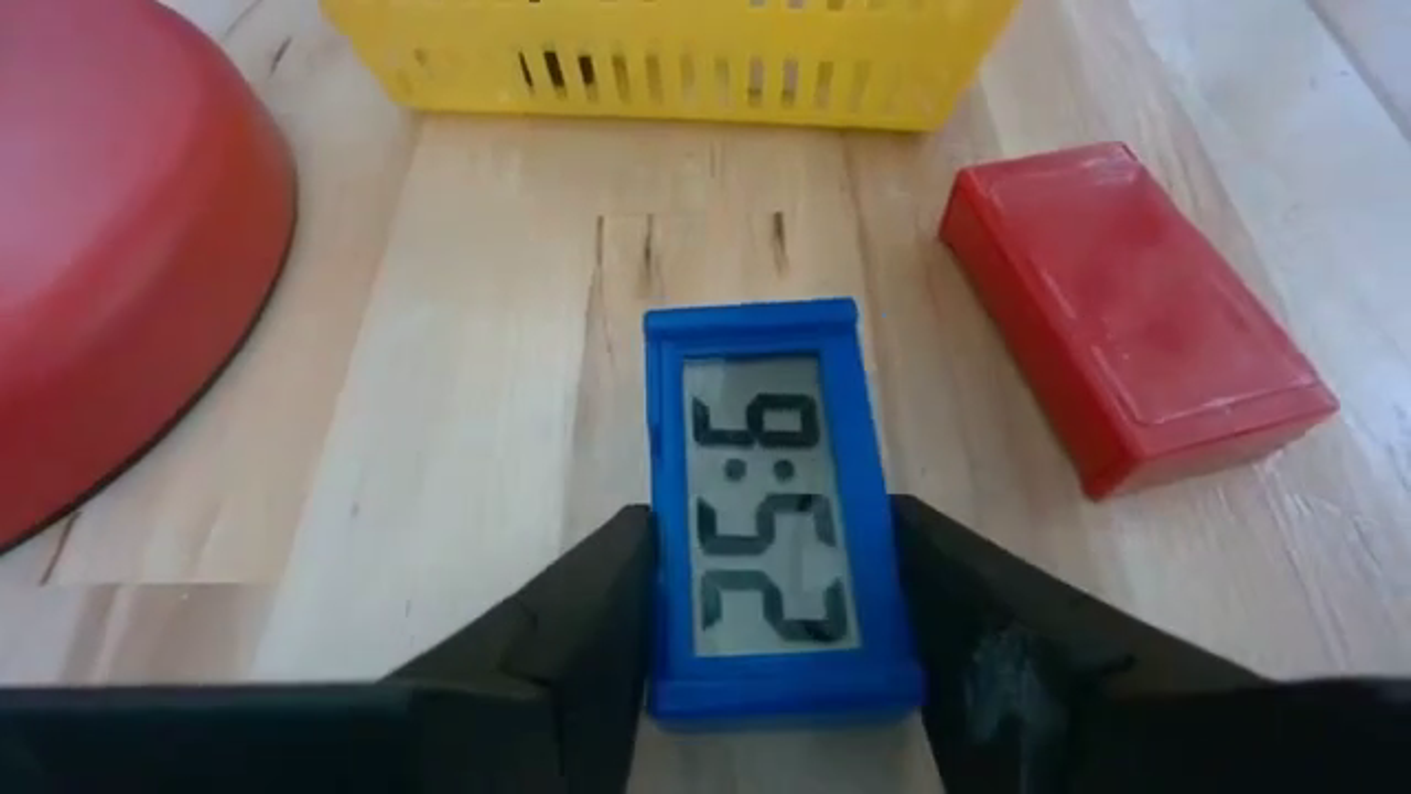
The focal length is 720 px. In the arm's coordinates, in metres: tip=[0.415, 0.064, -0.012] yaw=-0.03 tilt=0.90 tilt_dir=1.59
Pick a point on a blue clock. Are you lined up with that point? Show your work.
Blue clock: at (777, 506)
Going straight down, the gripper lands at: (776, 528)
Gap right in the picture ≈ 0.000 m
Gap up in the picture ≈ -0.001 m
Picture right, in the arm's axes = (cos(yaw), sin(yaw)) = (cos(-0.03), sin(-0.03)) = (1.000, -0.030)
Picture up, in the arm's axes = (-sin(yaw), cos(yaw)) = (0.030, 1.000)
Move = gap right · picture right + gap up · picture up = 0.000 · (1.000, -0.030) + (-0.001) · (0.030, 1.000) = (0.000, -0.001) m
Target = tip + move = (0.415, 0.064) + (0.000, -0.001) = (0.415, 0.063) m
Length of the move = √(0.000² + (-0.001)²) = 0.001 m
Lined up (within 0.02 m)? 0.001 < 0.02, so yes
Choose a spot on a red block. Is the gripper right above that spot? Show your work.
Red block: at (1129, 309)
Going straight down, the gripper lands at: (776, 528)
Gap right in the picture ≈ 0.055 m
Gap up in the picture ≈ 0.028 m
Picture right, in the arm's axes = (cos(yaw), sin(yaw)) = (cos(-0.03), sin(-0.03)) = (1.000, -0.030)
Picture up, in the arm's axes = (-sin(yaw), cos(yaw)) = (0.030, 1.000)
Move = gap right · picture right + gap up · picture up = 0.055 · (1.000, -0.030) + 0.028 · (0.030, 1.000) = (0.056, 0.026) m
Target = tip + move = (0.415, 0.064) + (0.056, 0.026) = (0.471, 0.090) m
Length of the move = √(0.056² + 0.026²) = 0.062 m
Lined up (within 0.02 m)? 0.062 ≥ 0.02, so no
